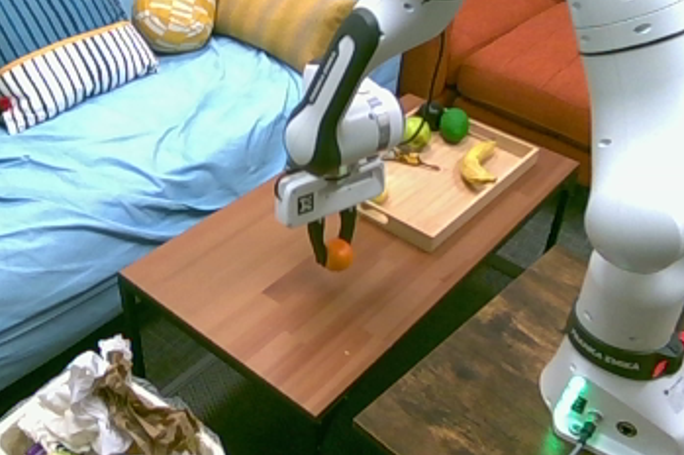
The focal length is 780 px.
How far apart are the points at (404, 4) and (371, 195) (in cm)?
42.6
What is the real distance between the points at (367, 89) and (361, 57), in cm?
15.4
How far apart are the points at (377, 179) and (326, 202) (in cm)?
10.3
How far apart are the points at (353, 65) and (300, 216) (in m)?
0.32
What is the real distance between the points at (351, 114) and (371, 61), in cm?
11.5
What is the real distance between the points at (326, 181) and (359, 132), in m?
0.17
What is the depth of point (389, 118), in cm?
109.0
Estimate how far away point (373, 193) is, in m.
1.28
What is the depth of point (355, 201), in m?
1.27
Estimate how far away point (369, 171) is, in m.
1.27
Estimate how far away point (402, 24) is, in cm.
93.6
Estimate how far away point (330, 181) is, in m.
1.22
